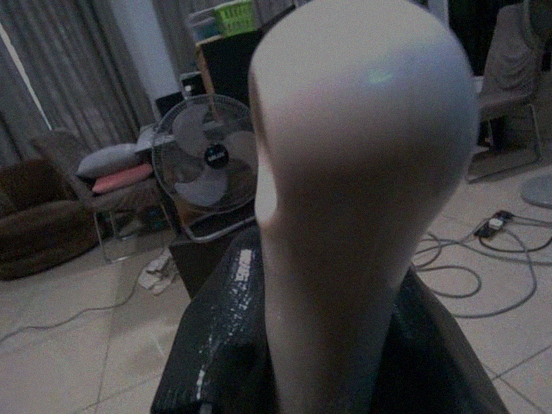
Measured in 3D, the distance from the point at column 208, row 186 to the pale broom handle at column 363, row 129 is 132.1 centimetres.
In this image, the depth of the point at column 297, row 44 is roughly 6.0 centimetres.
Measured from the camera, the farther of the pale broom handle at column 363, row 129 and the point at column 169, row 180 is the point at column 169, row 180.
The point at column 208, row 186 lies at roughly 134.6 centimetres from the camera.
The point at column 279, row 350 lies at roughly 6.0 centimetres from the camera.
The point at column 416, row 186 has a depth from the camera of 6.3 centimetres.
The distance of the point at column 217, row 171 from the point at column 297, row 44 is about 130.3 centimetres.
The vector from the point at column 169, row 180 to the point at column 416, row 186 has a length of 133.6 centimetres.
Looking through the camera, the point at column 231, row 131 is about 133.7 centimetres away.
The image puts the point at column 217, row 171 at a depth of 133.8 centimetres.
